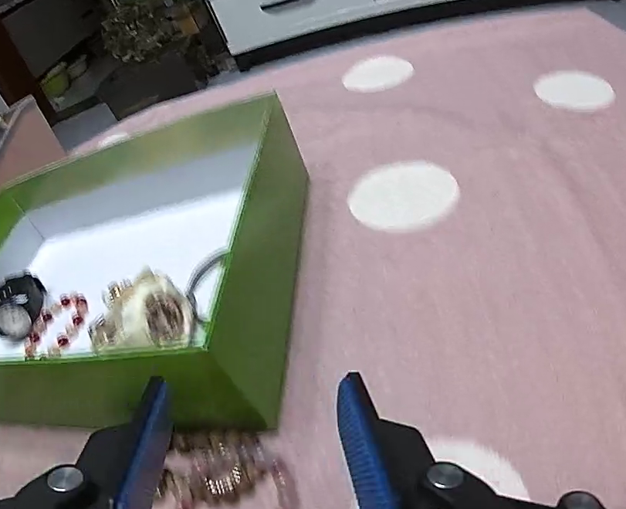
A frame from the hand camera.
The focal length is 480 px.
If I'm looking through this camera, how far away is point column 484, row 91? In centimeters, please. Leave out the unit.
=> 37.1
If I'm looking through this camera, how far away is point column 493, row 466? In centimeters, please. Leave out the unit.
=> 16.8
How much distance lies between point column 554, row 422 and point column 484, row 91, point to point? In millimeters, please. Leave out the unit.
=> 289
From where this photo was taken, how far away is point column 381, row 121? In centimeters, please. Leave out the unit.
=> 38.0
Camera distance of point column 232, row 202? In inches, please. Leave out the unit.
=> 13.9
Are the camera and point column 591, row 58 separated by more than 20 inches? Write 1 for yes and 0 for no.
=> 0
